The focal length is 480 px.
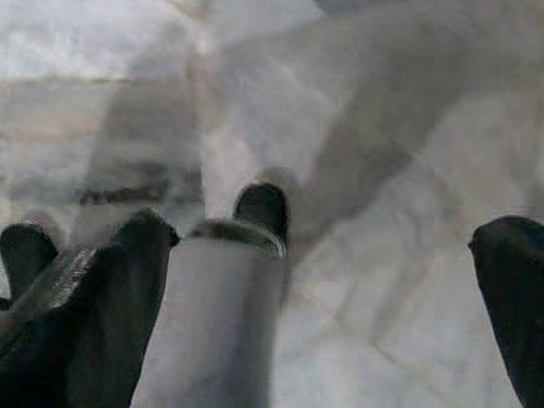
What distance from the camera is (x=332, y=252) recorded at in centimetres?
63.5

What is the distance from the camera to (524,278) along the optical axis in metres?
0.081

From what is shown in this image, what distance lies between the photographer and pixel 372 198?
2.057 ft

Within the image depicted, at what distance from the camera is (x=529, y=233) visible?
0.086 metres

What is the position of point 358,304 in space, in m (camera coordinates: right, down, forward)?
(0.115, 0.134, 0.638)

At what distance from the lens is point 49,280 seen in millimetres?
68

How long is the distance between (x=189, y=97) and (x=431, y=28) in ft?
1.042

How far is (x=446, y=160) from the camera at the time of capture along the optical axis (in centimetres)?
62.0

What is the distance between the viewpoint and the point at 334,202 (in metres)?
0.630

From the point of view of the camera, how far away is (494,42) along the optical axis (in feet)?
1.988

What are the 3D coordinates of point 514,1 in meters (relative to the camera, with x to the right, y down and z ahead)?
(0.302, -0.251, 0.600)

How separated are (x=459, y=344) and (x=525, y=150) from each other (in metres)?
0.267

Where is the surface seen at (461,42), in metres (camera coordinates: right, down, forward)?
(0.238, -0.203, 0.606)

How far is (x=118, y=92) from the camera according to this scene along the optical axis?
63.2 centimetres

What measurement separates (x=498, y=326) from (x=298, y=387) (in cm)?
60.3

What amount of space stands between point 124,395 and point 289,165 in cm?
55.9

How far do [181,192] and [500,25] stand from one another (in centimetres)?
45.6

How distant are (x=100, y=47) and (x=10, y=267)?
30.2 cm
